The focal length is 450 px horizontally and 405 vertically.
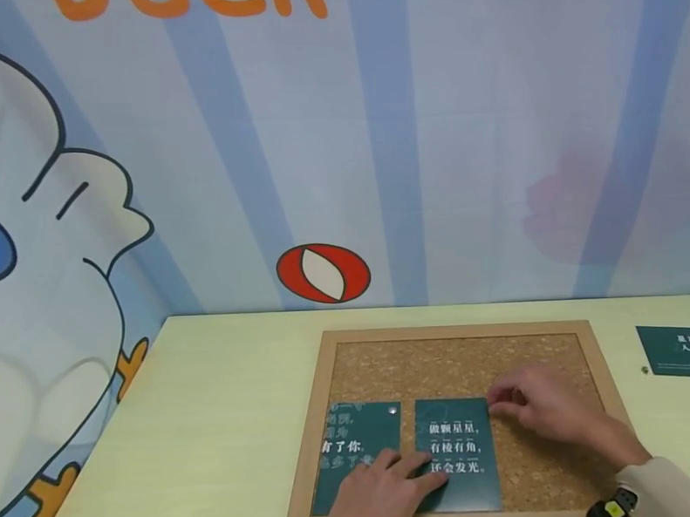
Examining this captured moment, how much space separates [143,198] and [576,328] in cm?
63.4

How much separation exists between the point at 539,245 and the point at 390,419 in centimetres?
33.8

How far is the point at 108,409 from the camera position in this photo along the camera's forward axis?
65.3cm

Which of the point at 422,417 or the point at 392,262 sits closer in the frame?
the point at 422,417

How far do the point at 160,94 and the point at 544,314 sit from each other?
602 mm

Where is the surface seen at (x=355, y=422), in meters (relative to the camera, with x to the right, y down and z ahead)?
(0.014, 0.227, 0.574)

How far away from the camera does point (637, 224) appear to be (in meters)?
0.567

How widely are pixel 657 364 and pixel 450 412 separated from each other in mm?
300

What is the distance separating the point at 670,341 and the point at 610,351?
97 mm

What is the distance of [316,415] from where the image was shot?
0.588m

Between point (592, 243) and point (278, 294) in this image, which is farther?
point (278, 294)

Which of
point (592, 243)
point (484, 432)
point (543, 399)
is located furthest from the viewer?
point (592, 243)

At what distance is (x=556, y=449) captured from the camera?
19.54 inches

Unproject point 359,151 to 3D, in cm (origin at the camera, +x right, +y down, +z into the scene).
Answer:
(1.7, -14.1, 53.5)

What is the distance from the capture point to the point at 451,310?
70.3 centimetres

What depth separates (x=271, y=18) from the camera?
1.478ft

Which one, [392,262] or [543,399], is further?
[392,262]

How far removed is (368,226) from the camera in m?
0.623

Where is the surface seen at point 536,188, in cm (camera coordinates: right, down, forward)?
(24.8, -10.0, 55.5)

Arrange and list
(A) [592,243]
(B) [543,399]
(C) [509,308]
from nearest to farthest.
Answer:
1. (B) [543,399]
2. (A) [592,243]
3. (C) [509,308]

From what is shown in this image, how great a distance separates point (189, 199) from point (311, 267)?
0.195 meters

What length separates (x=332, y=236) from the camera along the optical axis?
645mm

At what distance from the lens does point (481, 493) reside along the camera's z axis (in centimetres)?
48.2
